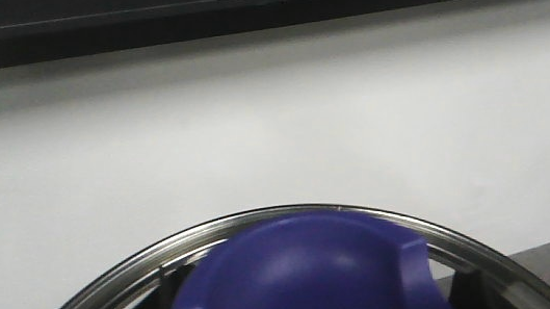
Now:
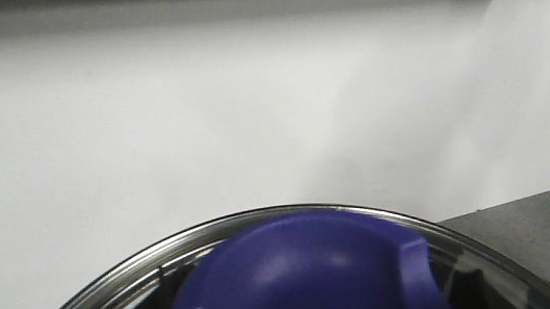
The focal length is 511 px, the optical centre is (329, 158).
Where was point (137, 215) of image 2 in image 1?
hidden
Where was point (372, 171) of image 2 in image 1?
[455, 200]
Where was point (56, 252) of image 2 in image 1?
hidden
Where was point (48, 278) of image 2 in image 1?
out of view
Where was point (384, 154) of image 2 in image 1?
[466, 183]
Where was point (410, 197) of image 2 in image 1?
[496, 224]
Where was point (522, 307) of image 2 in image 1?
on the gripper
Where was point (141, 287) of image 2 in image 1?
on the gripper
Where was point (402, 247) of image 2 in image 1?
on the gripper
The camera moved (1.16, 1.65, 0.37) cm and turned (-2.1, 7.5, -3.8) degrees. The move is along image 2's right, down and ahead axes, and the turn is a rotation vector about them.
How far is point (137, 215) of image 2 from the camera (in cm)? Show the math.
Same point in image 1: hidden, so can't triangulate
Depth: about 43.7 cm
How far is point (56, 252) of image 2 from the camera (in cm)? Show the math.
Same point in image 1: hidden, so can't triangulate
Depth: about 42.2 cm
